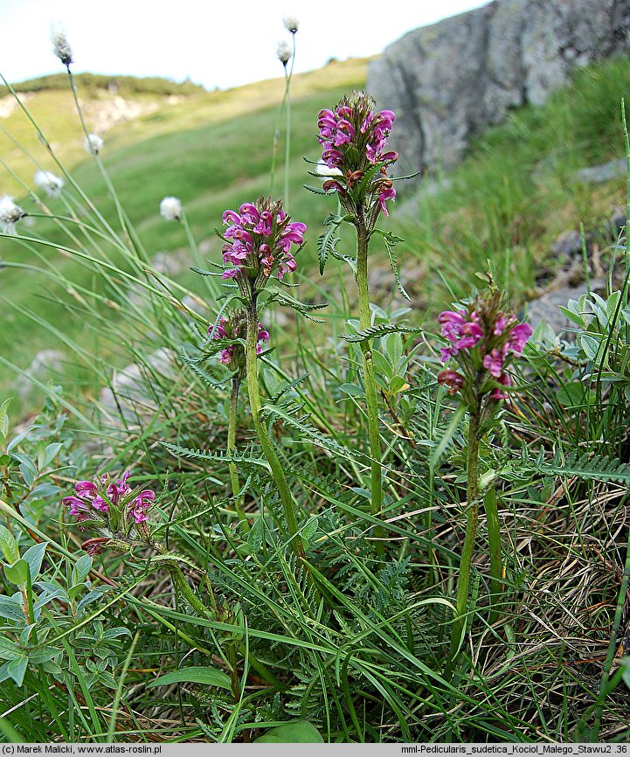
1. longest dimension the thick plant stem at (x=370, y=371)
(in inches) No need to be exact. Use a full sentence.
A ruler laid along the thick plant stem at (x=370, y=371) would read about 5 in.
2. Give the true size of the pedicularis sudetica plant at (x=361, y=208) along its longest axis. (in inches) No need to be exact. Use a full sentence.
In the real world, the longest dimension of the pedicularis sudetica plant at (x=361, y=208) is about 6 in.
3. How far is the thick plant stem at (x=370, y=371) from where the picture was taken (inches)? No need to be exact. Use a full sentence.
The thick plant stem at (x=370, y=371) sits 10 in from the camera.
